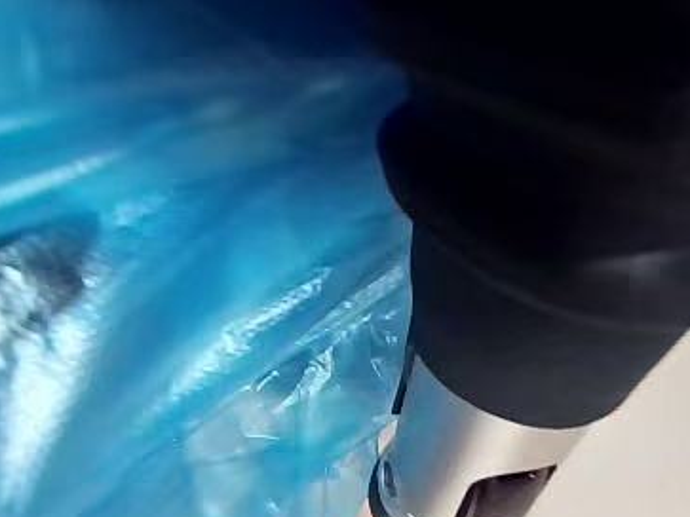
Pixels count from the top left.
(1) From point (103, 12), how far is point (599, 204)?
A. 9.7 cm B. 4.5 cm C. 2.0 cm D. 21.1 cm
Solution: A
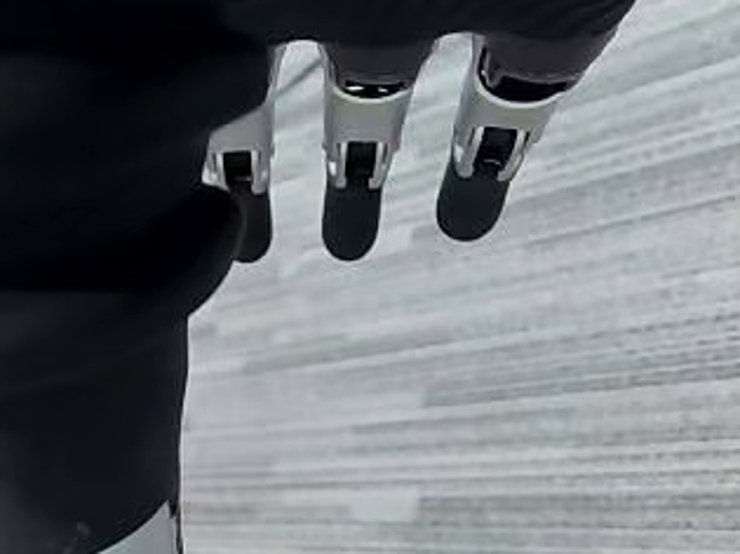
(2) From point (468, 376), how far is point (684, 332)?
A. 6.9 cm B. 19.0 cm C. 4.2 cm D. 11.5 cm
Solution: B
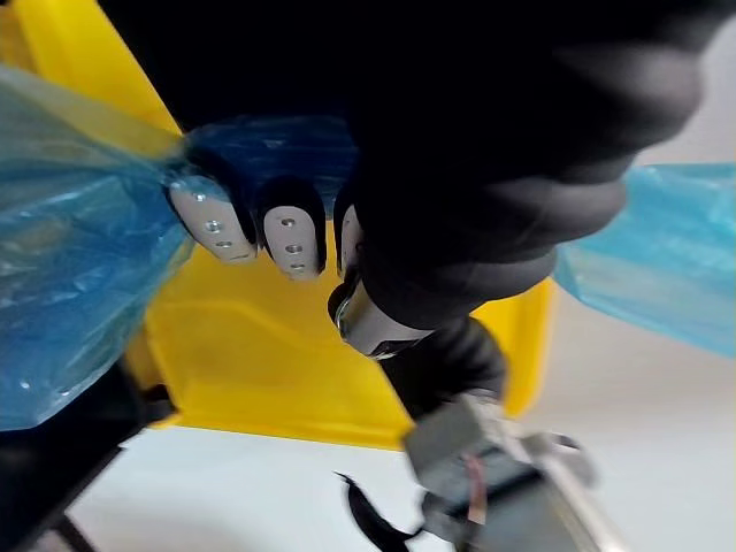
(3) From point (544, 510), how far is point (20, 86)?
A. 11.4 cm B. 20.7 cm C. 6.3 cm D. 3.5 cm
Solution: B
